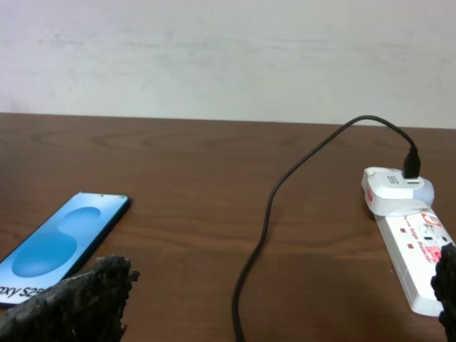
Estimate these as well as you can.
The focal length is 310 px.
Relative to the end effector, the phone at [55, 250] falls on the left.
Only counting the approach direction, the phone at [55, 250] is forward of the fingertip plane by 17.0 centimeters.
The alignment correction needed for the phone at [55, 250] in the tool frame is 21.9 centimeters left and 12.9 centimeters down.
